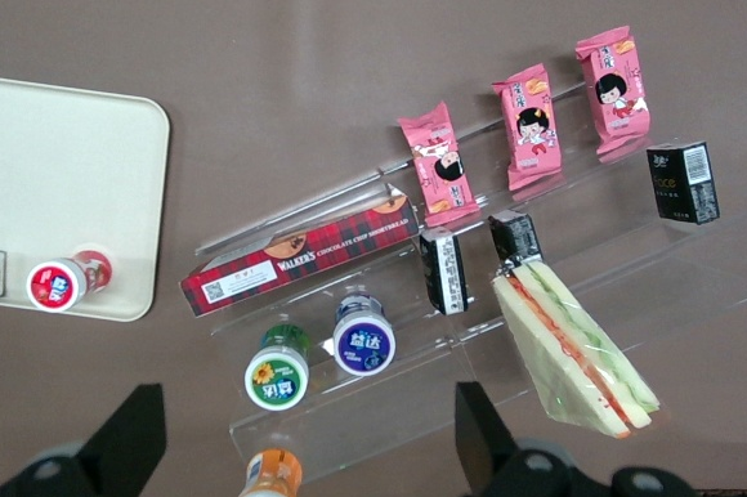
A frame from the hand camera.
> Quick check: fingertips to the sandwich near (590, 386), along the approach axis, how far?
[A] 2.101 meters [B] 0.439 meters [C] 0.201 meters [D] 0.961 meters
[C]
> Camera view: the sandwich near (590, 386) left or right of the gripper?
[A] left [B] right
[B]
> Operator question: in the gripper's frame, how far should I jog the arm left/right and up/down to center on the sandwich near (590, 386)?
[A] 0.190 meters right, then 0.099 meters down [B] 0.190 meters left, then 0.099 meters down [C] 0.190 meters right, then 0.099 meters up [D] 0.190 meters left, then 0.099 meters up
[A]
